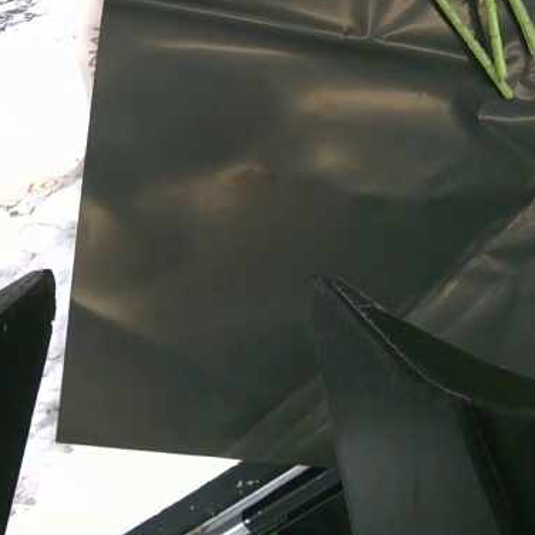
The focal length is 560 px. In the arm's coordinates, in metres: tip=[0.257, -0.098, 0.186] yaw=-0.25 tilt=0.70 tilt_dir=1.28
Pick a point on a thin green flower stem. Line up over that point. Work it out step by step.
Thin green flower stem: at (461, 27)
Going straight down, the gripper lands at: (184, 194)
Error right in the picture ~ 0.150 m
Error up in the picture ~ 0.090 m
Picture right, in the arm's axes = (cos(yaw), sin(yaw)) = (cos(-0.25), sin(-0.25)) = (0.969, -0.247)
Picture up, in the arm's axes = (-sin(yaw), cos(yaw)) = (0.247, 0.969)
Move = error right * picture right + error up * picture up = 0.150 * (0.969, -0.247) + 0.090 * (0.247, 0.969) = (0.168, 0.050) m
Target = tip + move = (0.257, -0.098) + (0.168, 0.050) = (0.425, -0.048) m
Length of the move = sqrt(0.168**2 + 0.050**2) = 0.175 m
Lined up to begin with (within 0.02 m)? 0.175 >= 0.02, so no
